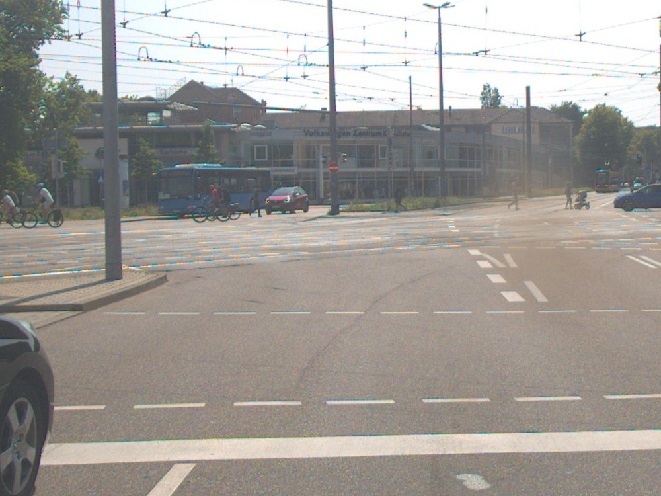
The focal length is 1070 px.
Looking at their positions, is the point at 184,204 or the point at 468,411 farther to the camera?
the point at 184,204

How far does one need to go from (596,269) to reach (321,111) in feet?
129

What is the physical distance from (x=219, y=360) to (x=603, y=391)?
11.2 ft

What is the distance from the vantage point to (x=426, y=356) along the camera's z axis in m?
10.1

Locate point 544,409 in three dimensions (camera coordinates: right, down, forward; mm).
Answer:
(1527, 1095, 7593)

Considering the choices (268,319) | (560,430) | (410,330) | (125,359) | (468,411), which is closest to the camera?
(560,430)

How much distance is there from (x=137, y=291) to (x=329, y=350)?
19.6 feet

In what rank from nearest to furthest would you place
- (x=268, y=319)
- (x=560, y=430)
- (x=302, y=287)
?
(x=560, y=430) < (x=268, y=319) < (x=302, y=287)

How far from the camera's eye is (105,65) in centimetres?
1684

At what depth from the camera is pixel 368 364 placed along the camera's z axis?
941 cm

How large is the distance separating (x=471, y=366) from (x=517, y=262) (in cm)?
1272

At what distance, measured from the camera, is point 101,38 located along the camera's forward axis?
16.7 metres

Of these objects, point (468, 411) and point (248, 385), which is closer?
point (468, 411)

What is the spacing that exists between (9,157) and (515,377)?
71982mm

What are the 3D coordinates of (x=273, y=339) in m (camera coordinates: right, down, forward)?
(-0.58, 0.90, 11.21)

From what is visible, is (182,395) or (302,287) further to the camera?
(302,287)

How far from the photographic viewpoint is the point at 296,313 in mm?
13682

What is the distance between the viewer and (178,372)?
9.19 metres

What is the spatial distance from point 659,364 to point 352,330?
362 cm

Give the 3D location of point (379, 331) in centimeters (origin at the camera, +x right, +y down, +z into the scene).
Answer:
(55, 88, 1185)

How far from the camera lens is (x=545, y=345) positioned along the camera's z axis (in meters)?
10.7

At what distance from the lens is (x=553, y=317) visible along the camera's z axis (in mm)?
13005

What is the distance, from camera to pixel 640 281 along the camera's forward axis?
18.0m
